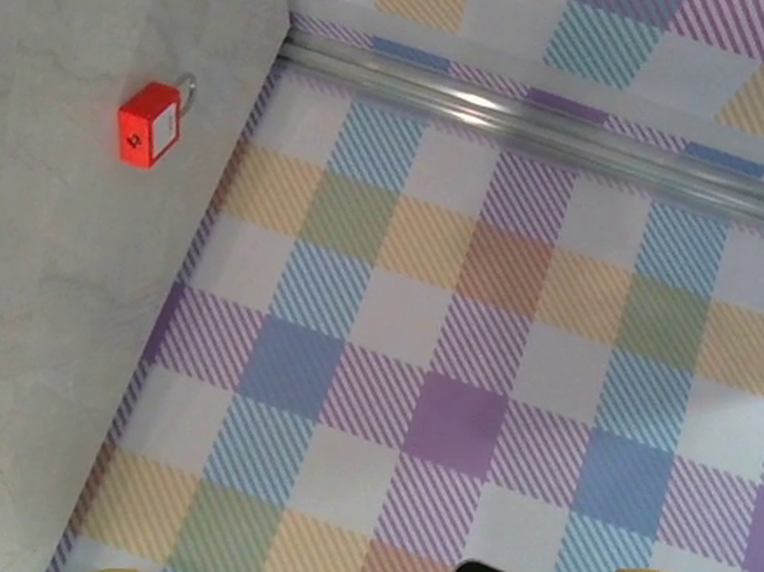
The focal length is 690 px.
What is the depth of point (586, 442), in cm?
69.0
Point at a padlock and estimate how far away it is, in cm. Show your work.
Position in the image: (149, 126)
Edges: (135, 164), (162, 84)
Span in pixels = √((162 - 135)² + (164 - 84)²) = 84 px
Real span ≈ 5.6 cm
Depth = focal length × real span / span in pixels = 690 × 5.6 / 84 = 46.0 cm
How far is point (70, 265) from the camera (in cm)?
43.3
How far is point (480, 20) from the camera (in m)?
0.653
